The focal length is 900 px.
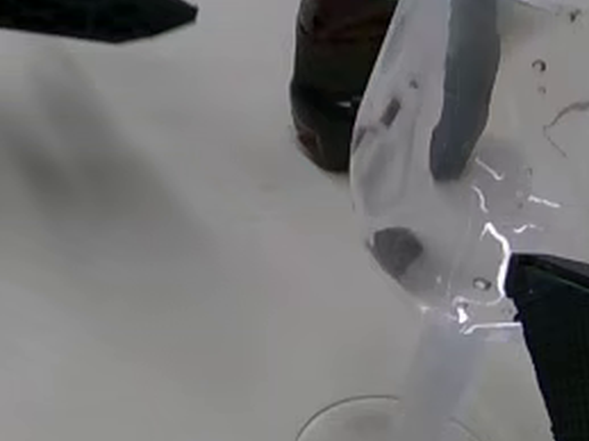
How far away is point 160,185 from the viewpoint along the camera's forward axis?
0.38 metres

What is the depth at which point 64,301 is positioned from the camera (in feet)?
1.07

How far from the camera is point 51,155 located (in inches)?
15.34

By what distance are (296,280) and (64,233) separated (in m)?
0.09

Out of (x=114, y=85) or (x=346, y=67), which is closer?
(x=346, y=67)

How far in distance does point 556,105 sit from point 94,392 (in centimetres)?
19.1

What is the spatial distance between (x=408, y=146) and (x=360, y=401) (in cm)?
15.0

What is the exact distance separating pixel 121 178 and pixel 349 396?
5.50 inches

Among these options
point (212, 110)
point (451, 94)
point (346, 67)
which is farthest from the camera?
point (212, 110)

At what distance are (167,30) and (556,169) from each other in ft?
0.57

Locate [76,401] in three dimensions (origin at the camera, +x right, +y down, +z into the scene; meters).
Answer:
(-0.072, 0.061, 0.294)

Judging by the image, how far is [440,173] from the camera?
0.588 ft

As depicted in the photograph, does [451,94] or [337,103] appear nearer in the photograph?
[451,94]

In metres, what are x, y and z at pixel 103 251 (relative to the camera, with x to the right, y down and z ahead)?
(-0.075, 0.012, 0.349)

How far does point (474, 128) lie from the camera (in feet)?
0.56

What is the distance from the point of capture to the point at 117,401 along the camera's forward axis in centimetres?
29.6

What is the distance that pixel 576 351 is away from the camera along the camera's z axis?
0.10m

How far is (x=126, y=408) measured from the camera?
0.29 m

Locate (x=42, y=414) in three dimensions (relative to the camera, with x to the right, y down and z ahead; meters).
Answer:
(-0.083, 0.065, 0.288)

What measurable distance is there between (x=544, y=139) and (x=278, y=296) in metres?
0.19

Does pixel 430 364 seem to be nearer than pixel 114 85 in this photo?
Yes

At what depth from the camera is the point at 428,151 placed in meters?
0.18

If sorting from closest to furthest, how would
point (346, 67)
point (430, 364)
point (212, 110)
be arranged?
point (430, 364) < point (346, 67) < point (212, 110)
